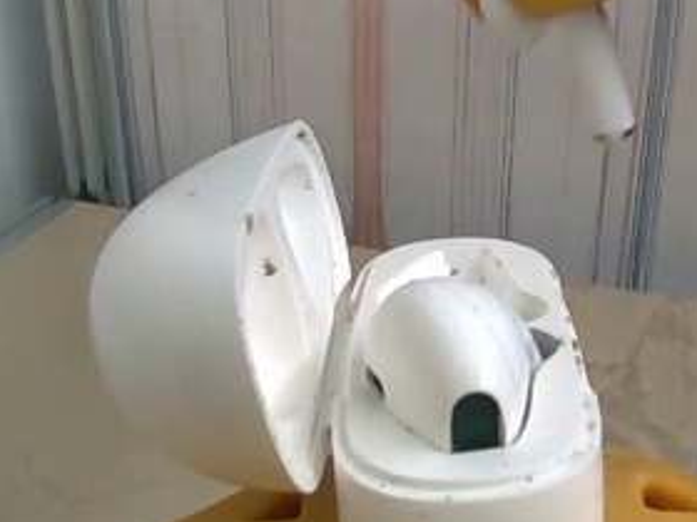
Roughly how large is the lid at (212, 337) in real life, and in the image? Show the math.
True size: about 2.8 cm
Edge pixels: (195, 466), (239, 146)
Size in pixels = sqrt((239 - 195)^2 + (466 - 146)^2) = 323 px
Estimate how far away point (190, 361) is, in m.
0.071
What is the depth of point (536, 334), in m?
0.082
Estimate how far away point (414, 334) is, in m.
0.073
